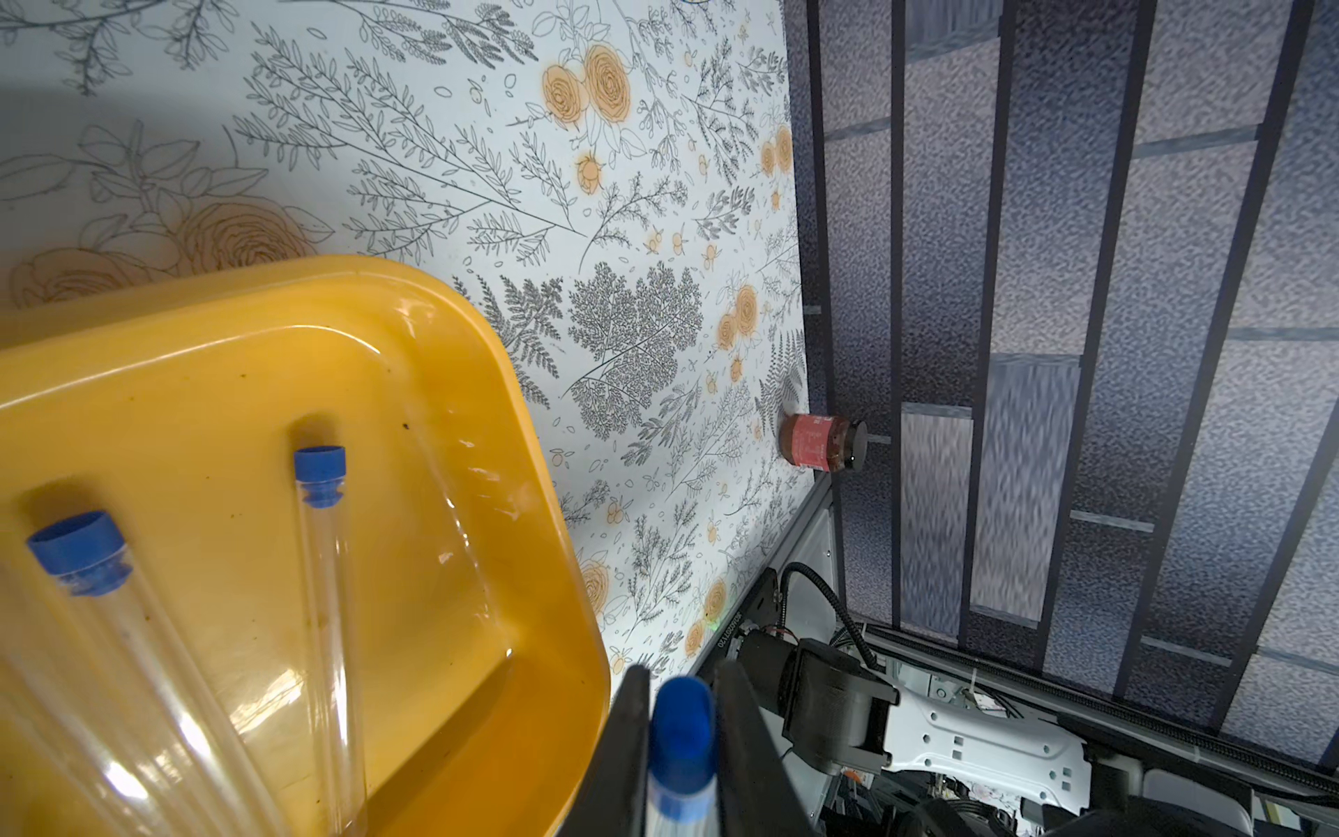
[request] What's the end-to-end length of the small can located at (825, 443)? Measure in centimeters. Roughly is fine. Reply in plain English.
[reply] That's around 9 cm.
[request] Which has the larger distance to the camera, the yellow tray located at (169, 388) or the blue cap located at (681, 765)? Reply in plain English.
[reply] Looks like the yellow tray.
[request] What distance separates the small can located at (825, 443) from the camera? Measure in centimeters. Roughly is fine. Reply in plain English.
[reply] Close to 50 cm.
